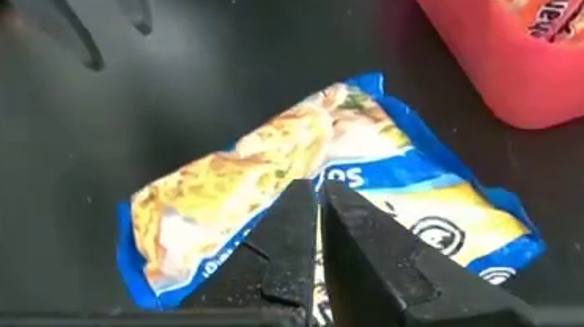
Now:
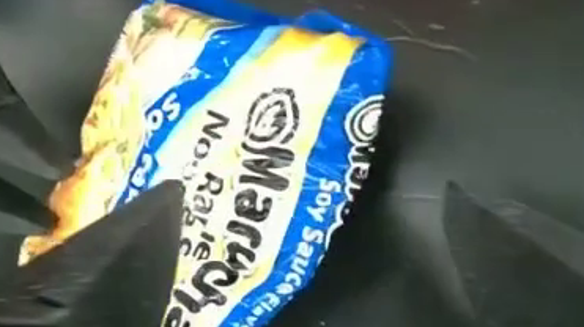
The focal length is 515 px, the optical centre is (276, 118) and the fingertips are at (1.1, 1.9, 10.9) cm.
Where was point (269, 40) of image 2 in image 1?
[450, 183]
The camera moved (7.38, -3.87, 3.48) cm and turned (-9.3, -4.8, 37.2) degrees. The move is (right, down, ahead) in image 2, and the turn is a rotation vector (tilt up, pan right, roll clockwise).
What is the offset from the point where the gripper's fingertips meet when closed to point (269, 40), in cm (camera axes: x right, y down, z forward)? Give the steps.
Same point in image 1: (450, 183)
Lens distortion: small
With the camera's turn undone = (450, 183) rotated by (9.3, 4.8, -37.2) degrees = (476, -32)
Parallax in x = 476 - 269 = 207 px
Pixels from centre = 476 - 276 = 200 px
Depth = (focal length * move right - pixels from centre * move ahead) / parallax = (515 * 7.38 - 200 * 3.48) / 207 = (3800.7 - 696) / 207 = 3104.7 / 207 = 15.0 cm
Right of the camera = (x - centre x) * depth / focal length = (269 - 276) * 15.0 / 515 = -0.2 cm
Down from the camera = (y - centre y) * depth / focal length = (40 - 118) * 15.0 / 515 = -2.3 cm
Offset = (right, down, depth) - fingertips = (-0.2, -2.3, 15.0) - (1.1, 1.9, 10.9) = (-1.3, -4.2, 4.1) cm
Would the fingertips close on that exact spot? no
